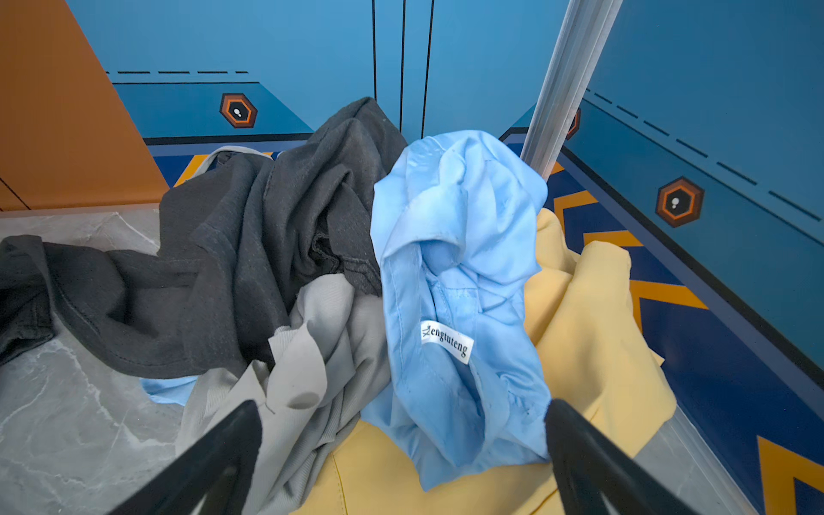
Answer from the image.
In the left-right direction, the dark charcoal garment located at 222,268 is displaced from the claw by 4.0 inches left.
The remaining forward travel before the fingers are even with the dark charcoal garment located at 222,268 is 3.3 inches.
